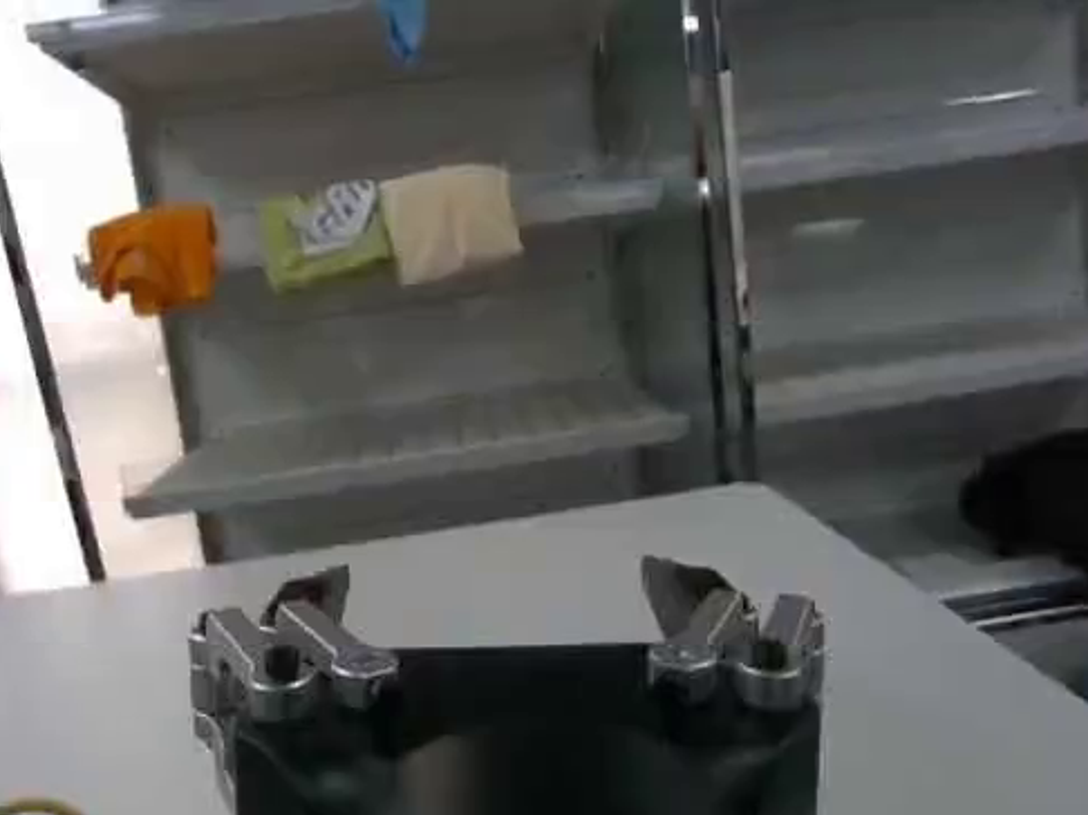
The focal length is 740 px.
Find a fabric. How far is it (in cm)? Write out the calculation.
Location: (446, 204)
Endpoints: (389, 236), (511, 206)
Apparent size = √((511 - 389)² + (236 - 206)²) = 126 px
Actual size ≈ 18.7 cm
Depth = focal length × actual size / apparent size = 740 × 18.7 / 126 = 109.8 cm
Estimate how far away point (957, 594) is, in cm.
120.6
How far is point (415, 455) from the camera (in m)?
1.174
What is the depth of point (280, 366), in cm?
151.8
